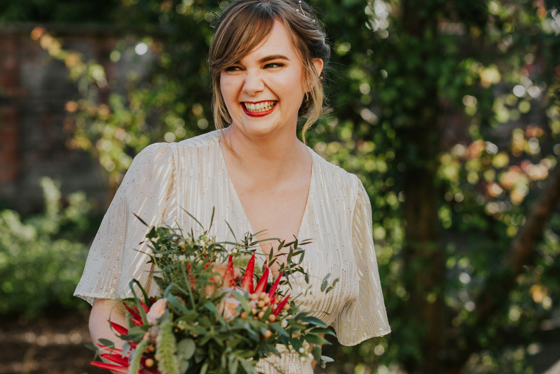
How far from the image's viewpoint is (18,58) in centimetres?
1052

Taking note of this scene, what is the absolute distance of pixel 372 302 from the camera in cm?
212

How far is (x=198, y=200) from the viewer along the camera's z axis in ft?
5.99

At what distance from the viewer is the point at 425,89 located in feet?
12.3

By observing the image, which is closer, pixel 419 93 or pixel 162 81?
pixel 419 93

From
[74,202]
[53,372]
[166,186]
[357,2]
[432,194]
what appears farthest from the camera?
[74,202]

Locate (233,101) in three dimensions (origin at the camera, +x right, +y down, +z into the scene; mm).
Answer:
(-132, -246, 1789)

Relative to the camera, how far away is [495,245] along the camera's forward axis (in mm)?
3883

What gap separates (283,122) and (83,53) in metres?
9.08

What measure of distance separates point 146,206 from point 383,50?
227cm

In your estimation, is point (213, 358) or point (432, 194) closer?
point (213, 358)

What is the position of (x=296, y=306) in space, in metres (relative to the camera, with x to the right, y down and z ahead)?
(0.04, 0.28, 1.45)

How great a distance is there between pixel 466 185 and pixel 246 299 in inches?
119

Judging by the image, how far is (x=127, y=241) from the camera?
5.62 ft

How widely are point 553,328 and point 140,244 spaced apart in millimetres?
4069

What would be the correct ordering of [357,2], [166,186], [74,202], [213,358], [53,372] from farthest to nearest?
1. [74,202]
2. [53,372]
3. [357,2]
4. [166,186]
5. [213,358]

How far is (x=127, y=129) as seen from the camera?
5040 millimetres

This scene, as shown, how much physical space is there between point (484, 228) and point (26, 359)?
3327 millimetres

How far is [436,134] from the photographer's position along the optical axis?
388 centimetres

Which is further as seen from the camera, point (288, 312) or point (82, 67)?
point (82, 67)

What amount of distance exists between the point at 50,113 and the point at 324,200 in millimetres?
9498

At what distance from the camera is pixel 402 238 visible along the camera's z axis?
13.5 ft

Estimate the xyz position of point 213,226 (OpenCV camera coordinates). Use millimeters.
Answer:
(-194, 113, 1805)
